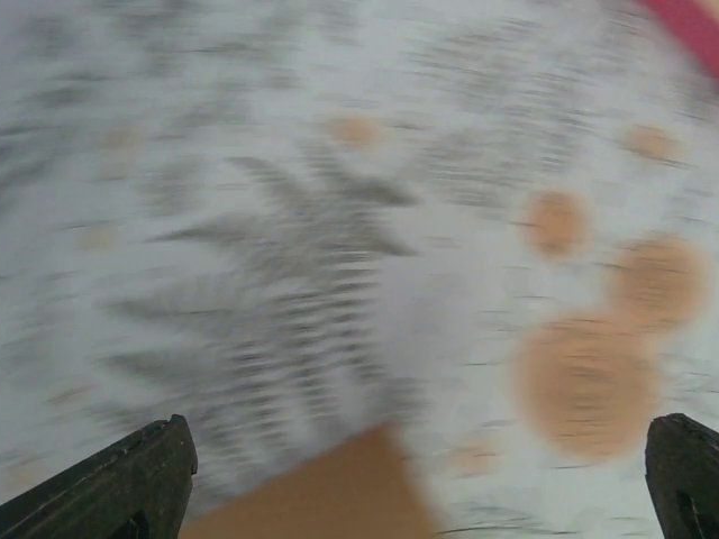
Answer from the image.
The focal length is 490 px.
the spot at pixel x=418, y=439 observed depth - 0.16 metres
the spot at pixel x=445, y=340 camera depth - 0.16 metres
line length the spot at pixel x=531, y=161 to the spot at pixel x=411, y=414 - 0.10 metres
the spot at pixel x=673, y=511 camera depth - 0.08 metres
